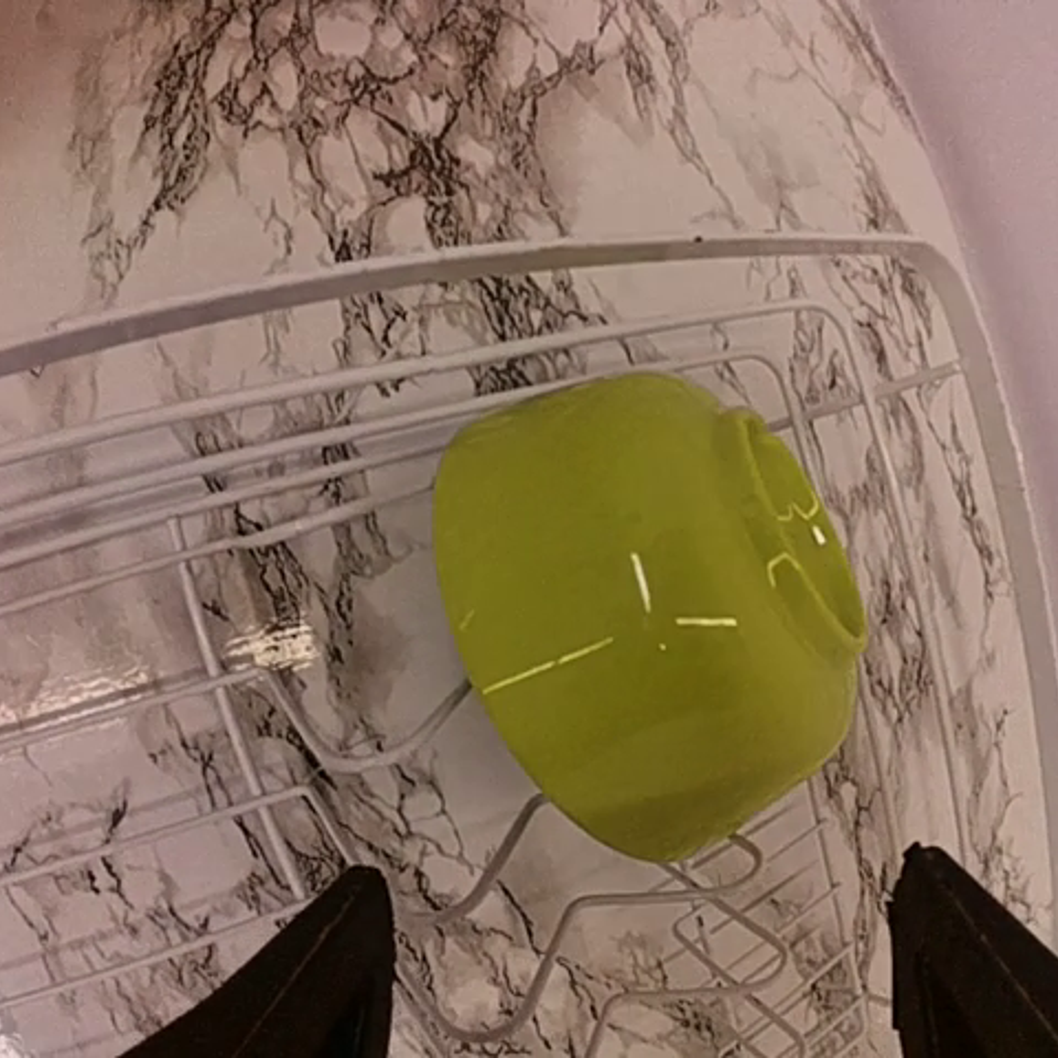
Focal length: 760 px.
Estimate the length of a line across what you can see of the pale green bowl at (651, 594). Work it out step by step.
Physical span ≈ 9.1 cm
Edge pixels: (546, 394), (755, 812)
Span in pixels = √((755 − 546)² + (812 − 394)²) = 467 px
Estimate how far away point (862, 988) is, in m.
0.29
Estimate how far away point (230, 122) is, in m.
0.19
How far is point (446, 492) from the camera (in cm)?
13.8
